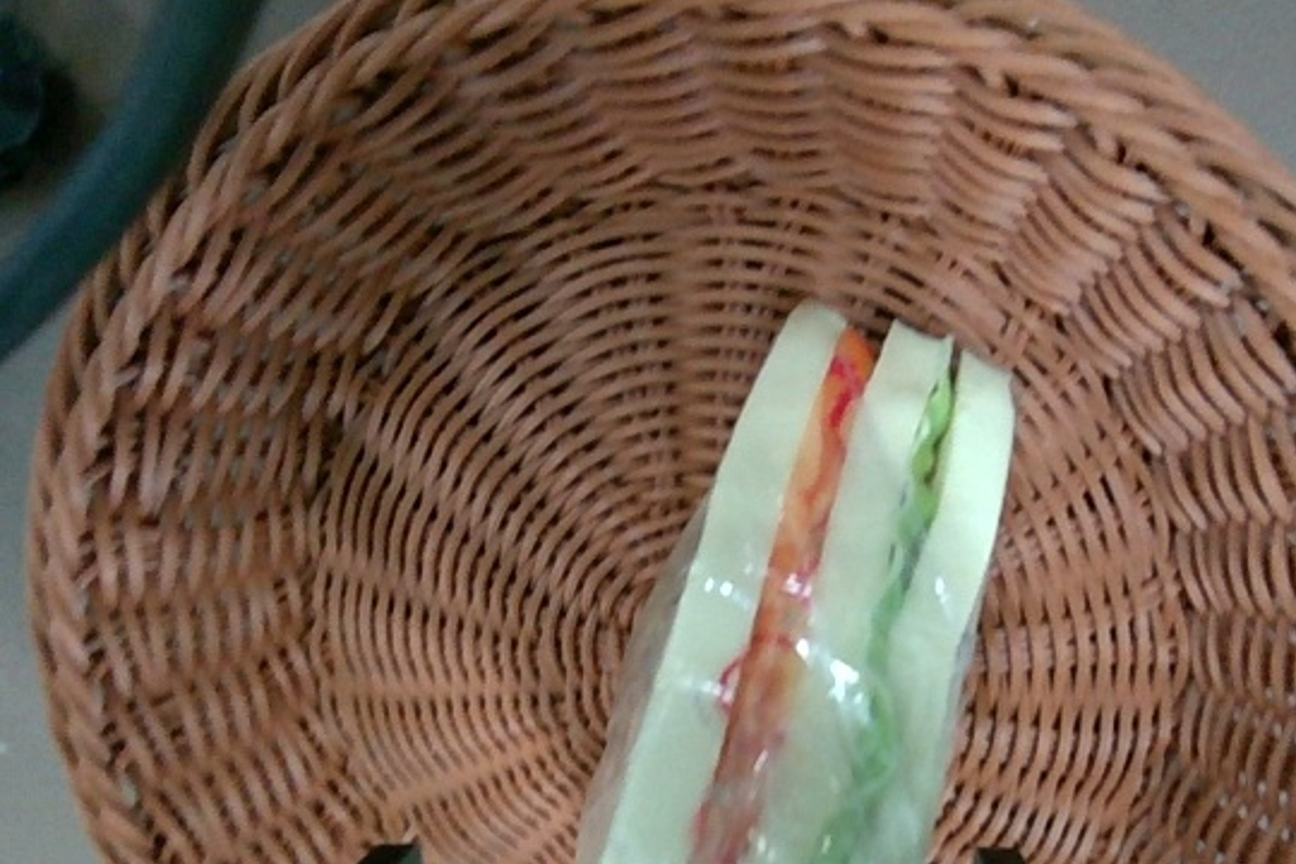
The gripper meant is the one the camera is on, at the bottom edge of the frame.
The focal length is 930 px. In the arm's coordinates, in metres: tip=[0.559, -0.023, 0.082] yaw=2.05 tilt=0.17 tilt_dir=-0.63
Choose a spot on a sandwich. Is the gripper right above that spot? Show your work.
Sandwich: at (793, 740)
Going straight down, the gripper lands at: (705, 860)
Offset right in the image ~ 0.017 m
Offset up in the image ~ 0.029 m
Image right, in the arm's axes = (cos(yaw), sin(yaw)) = (cos(2.05), sin(2.05)) = (-0.461, 0.887)
Image up, in the arm's axes = (-sin(yaw), cos(yaw)) = (-0.887, -0.461)
Move = offset right * image right + offset up * image up = 0.017 * (-0.461, 0.887) + 0.029 * (-0.887, -0.461) = (-0.034, 0.002) m
New position = tip + move = (0.559, -0.023) + (-0.034, 0.002) = (0.525, -0.021) m
Distance to move = sqrt((-0.034)**2 + 0.002**2) = 0.034 m
Lined up (within 0.02 m)? 0.034 >= 0.02, so no
